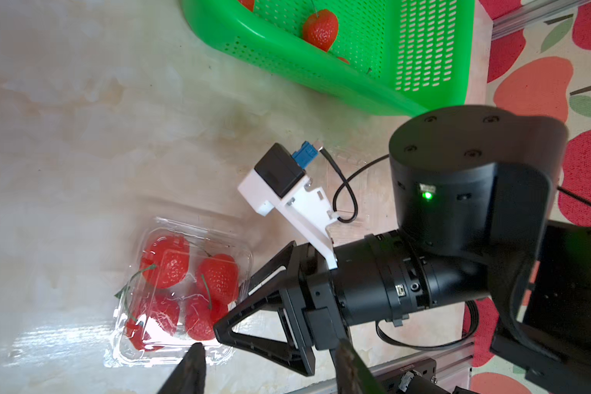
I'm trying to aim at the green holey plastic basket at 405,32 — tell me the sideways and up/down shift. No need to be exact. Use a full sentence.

In its own frame, the gripper should go toward the green holey plastic basket at 405,32 by 0.20 m to the right and 0.13 m up.

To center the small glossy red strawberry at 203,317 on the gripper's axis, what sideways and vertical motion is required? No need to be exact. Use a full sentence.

To center the small glossy red strawberry at 203,317 on the tool axis, the gripper moves 0.05 m to the left and 0.09 m down.

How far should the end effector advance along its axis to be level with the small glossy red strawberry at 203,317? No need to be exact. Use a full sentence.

The gripper's remaining advance to be level with the small glossy red strawberry at 203,317 is 0.09 m.

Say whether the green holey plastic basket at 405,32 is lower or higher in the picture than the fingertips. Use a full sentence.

The green holey plastic basket at 405,32 is higher in the picture.

